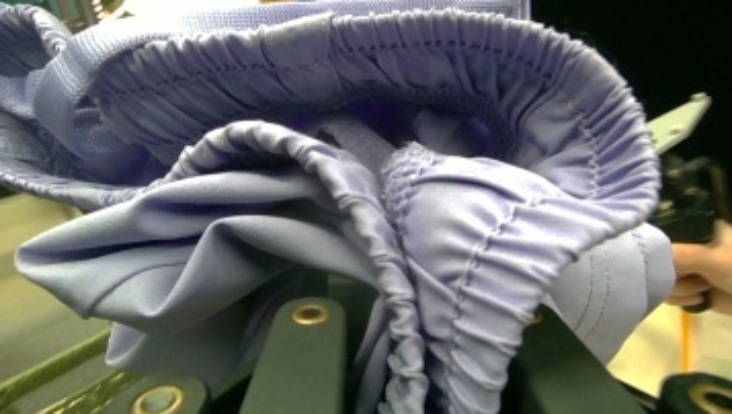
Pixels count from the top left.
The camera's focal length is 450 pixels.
the spot at (507, 294)/the spot at (33, 212) farther from lens	the spot at (33, 212)
the spot at (54, 316) z distance from camera	63.9 inches
the spot at (458, 328) depth value	2.6 inches
